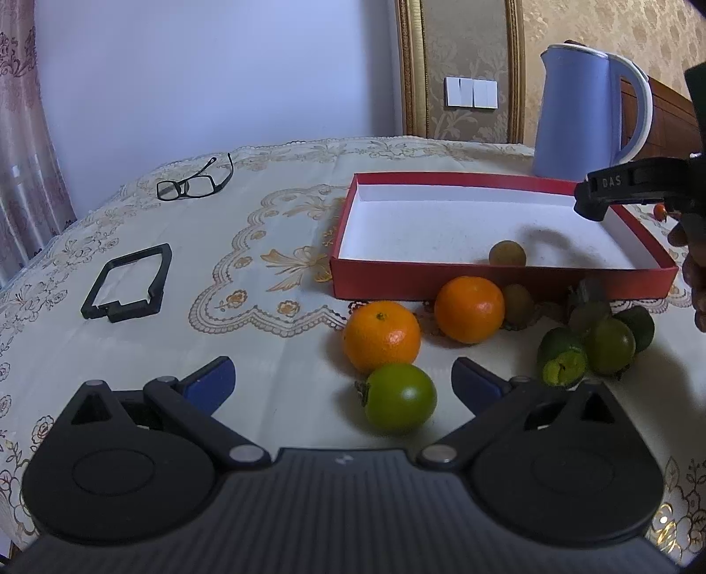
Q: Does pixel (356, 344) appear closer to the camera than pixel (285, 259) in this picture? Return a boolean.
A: true
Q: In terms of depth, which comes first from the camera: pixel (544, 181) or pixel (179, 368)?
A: pixel (179, 368)
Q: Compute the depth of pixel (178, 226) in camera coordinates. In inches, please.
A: approximately 14.8 inches
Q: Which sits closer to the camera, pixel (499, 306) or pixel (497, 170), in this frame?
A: pixel (499, 306)
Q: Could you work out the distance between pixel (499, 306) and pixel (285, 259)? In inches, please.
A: approximately 7.2 inches
